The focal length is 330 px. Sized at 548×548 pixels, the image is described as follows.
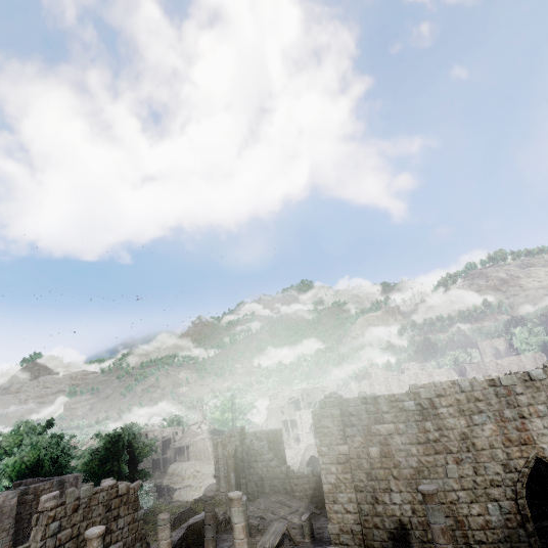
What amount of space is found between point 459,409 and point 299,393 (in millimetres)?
64773

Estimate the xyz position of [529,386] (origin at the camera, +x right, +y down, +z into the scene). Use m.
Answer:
(9.74, 4.41, 12.96)

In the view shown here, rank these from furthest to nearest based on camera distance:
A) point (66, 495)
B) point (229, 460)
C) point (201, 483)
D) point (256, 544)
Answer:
point (201, 483)
point (229, 460)
point (256, 544)
point (66, 495)

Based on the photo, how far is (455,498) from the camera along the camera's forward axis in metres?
12.6

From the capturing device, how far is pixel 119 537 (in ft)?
45.2

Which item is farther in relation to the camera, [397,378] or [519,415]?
[397,378]

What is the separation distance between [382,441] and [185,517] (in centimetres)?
2467

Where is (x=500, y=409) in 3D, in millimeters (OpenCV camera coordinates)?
(8724, 5326, 13011)

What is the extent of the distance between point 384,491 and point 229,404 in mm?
65733

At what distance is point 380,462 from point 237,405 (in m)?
65.7

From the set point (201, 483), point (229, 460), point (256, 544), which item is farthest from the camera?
point (201, 483)

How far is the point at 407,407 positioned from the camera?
45.8 feet

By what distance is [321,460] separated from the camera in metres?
14.1

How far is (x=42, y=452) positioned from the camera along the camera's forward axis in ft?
104

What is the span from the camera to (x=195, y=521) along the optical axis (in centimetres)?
1863

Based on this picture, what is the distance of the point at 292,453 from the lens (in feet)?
152

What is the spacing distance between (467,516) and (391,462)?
2948 millimetres

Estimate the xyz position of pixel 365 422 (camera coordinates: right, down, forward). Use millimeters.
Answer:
(3936, 6565, 14343)

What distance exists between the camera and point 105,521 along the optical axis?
1341cm

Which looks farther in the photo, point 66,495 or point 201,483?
point 201,483

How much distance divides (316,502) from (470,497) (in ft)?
43.5

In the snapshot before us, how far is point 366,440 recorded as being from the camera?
46.3 ft
